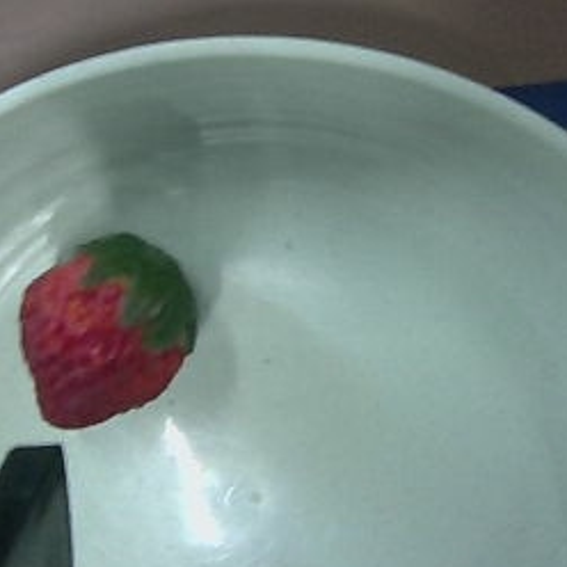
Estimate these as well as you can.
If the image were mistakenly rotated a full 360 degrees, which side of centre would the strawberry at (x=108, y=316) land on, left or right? left
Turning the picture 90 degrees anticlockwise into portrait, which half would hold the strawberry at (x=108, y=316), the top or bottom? bottom
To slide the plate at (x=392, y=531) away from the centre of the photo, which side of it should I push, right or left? left
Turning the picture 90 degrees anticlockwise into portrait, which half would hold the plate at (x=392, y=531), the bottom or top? top
